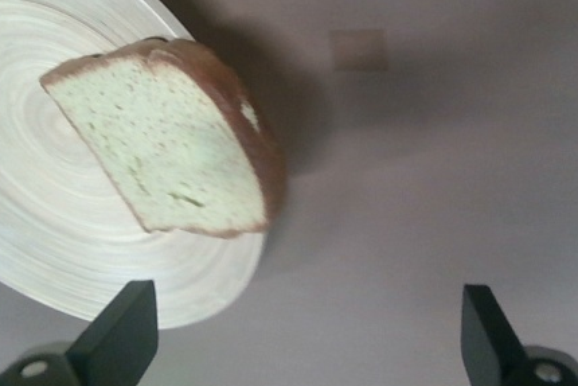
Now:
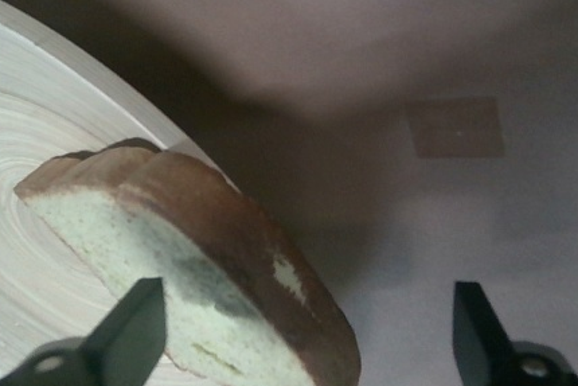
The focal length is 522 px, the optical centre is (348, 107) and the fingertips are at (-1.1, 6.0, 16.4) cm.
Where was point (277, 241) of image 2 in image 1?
[245, 93]
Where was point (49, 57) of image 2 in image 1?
out of view
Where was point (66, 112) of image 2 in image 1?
[93, 21]
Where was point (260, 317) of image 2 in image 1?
[231, 138]
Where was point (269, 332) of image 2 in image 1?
[235, 150]
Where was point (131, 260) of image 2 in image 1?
[137, 119]
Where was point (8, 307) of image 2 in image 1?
out of view
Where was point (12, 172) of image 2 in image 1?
[28, 73]
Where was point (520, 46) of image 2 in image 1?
out of view
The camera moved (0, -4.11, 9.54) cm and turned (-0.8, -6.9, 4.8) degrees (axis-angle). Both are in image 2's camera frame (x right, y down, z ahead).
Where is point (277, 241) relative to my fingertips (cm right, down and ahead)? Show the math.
Match in image 1: (245, 93)
Lens distortion: small
Without the rotation = (245, 93) rotated by (0.8, 6.9, -4.8) degrees = (308, 92)
Parallax in y = 92 - 241 = -149 px
Pixels from centre = 92 - 107 = -15 px
Depth = (focal length × move down - pixels from centre × move ahead) / parallax = (522 × (-4.11) - (-15) × 9.54) / (-149) = (-2145.42 - (-143.1)) / (-149) = -2002.32 / (-149) = 13.4 cm
Right of the camera = (x - centre x) × depth / focal length = (277 - 348) × 13.4 / 522 = -1.8 cm
Down from the camera = (y - centre y) × depth / focal length = (241 - 107) × 13.4 / 522 = 3.4 cm
Offset = (right, down, depth) - fingertips = (-1.8, 3.4, 13.4) - (-1.1, 6.0, 16.4) = (-0.7, -2.6, -3.0) cm
Between the fingers? no
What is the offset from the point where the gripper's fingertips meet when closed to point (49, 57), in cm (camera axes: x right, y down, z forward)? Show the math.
Match in image 1: out of view, so can't triangulate
Depth by eye ≈ 14.5 cm
Right of the camera = (x - centre x) × depth / focal length = (49 - 348) × 14.5 / 522 = -8.3 cm
Down from the camera = (y - centre y) × depth / focal length = (57 - 107) × 14.5 / 522 = -1.4 cm
Offset = (right, down, depth) - fingertips = (-8.3, -1.4, 14.5) - (-1.1, 6.0, 16.4) = (-7.2, -7.4, -1.9) cm
Between the fingers? no
